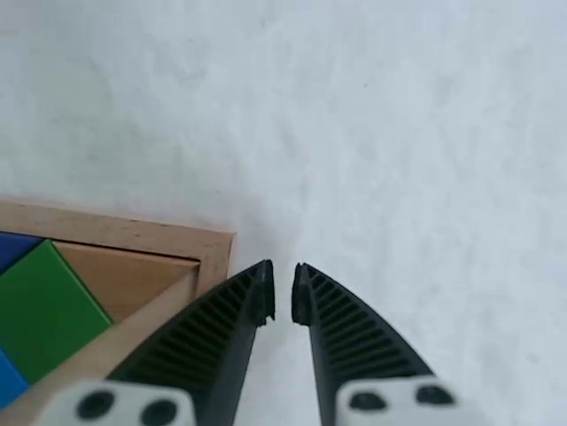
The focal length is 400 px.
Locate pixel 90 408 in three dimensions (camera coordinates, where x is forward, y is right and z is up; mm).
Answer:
(74, -37, -36)

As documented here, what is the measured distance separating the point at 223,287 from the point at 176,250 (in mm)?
29

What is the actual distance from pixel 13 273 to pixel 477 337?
163mm

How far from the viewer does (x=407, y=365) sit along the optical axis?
87mm

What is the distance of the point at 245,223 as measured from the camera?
14.4cm

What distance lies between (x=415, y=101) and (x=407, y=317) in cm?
7.8

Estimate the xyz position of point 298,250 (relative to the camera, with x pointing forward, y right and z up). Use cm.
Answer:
(14.5, 0.2, -1.4)

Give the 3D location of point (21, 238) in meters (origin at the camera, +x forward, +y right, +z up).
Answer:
(0.134, -0.090, -0.008)

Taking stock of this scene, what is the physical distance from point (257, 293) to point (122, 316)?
5.3cm

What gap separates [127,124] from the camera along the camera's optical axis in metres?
0.140

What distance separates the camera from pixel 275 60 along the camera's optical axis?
0.139 metres

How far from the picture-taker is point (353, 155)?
0.142 meters

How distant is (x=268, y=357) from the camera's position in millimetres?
148

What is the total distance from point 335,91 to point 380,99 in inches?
0.64

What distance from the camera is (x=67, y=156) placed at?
0.141m

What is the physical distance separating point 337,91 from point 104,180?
8.8 cm

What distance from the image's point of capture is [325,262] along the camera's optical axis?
14.5 cm

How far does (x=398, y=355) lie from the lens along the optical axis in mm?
89
